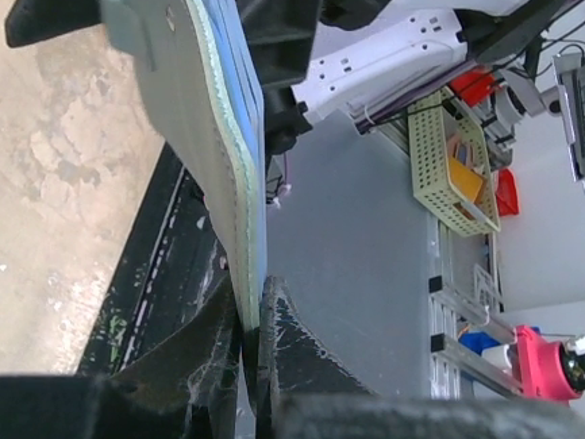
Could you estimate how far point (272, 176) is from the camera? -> Roughly 75 centimeters from the viewpoint.
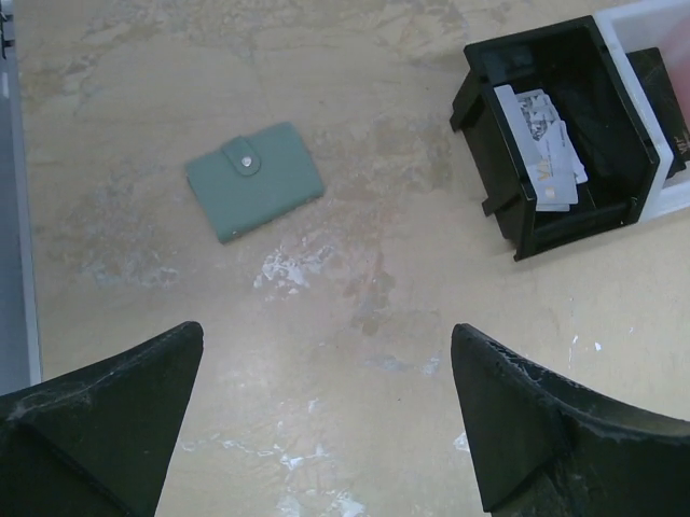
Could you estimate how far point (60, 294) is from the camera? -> Roughly 36 centimeters from the viewpoint.
